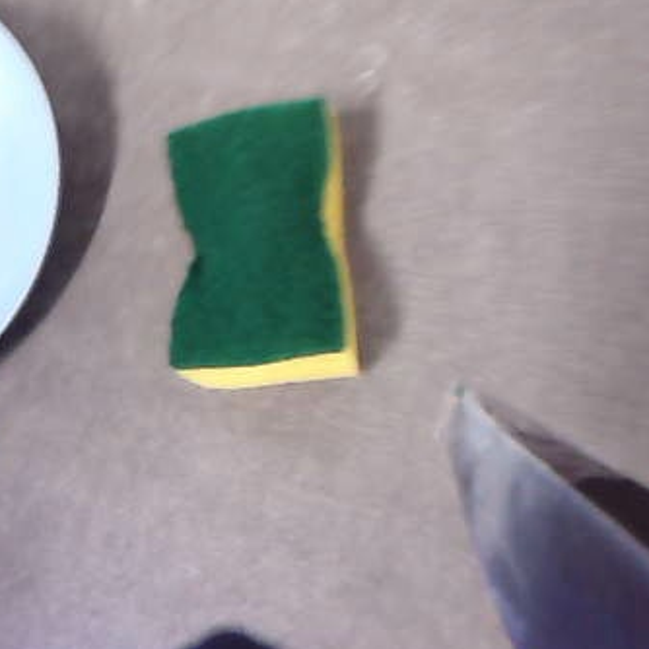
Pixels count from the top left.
Query: For my lab report, what is the width of the sponge at pixel (267,307) in cm?
Result: Roughly 5.5 cm.
Query: What is the longest measurement of the sponge at pixel (267,307) in cm?
Result: Roughly 10.4 cm.
Query: What's the depth of the sponge at pixel (267,307) in this frame in cm?
Result: Roughly 30.6 cm.
